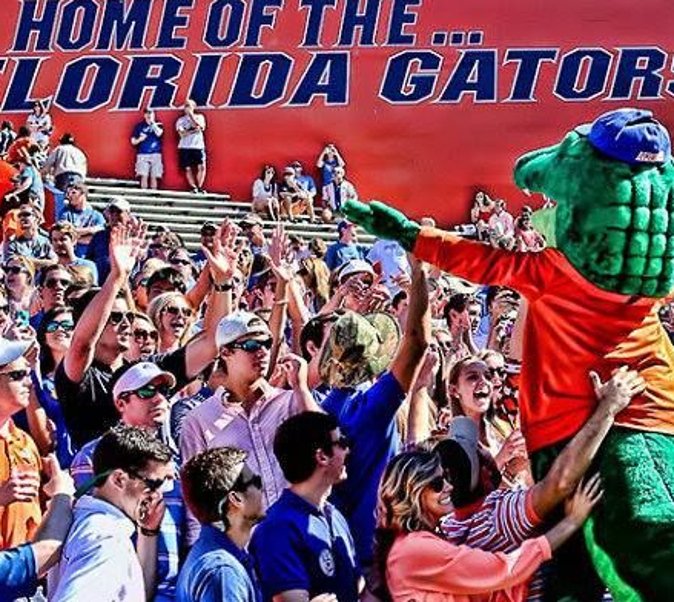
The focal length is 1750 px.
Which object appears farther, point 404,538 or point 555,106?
point 555,106

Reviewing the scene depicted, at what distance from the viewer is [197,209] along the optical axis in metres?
21.1

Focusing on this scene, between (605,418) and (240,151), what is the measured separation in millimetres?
17216

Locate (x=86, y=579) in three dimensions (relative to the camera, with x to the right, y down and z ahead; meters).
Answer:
(-0.67, 0.75, 4.69)

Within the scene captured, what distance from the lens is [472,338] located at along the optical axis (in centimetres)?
908

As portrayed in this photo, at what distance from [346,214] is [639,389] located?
1.03m

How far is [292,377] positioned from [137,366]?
570mm

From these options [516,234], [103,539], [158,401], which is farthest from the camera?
[516,234]

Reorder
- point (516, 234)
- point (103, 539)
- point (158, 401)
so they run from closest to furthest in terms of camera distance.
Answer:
point (103, 539)
point (158, 401)
point (516, 234)

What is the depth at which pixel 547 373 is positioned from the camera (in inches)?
207

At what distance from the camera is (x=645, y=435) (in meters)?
5.15

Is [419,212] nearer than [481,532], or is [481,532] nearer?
[481,532]

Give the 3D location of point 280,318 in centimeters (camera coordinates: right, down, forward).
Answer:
(-25, 8, 779)

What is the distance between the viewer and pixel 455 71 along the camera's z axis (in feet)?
74.0

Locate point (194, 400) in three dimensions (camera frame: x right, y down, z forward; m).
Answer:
(-0.54, 0.38, 6.66)

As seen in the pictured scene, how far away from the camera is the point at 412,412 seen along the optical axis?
6.35m

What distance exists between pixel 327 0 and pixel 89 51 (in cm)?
307

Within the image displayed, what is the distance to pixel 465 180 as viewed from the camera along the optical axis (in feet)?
74.0

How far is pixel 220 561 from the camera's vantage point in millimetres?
4790

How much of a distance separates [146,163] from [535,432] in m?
16.5

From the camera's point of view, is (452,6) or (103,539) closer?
(103,539)

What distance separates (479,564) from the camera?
5051 mm

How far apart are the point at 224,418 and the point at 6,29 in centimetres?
1636
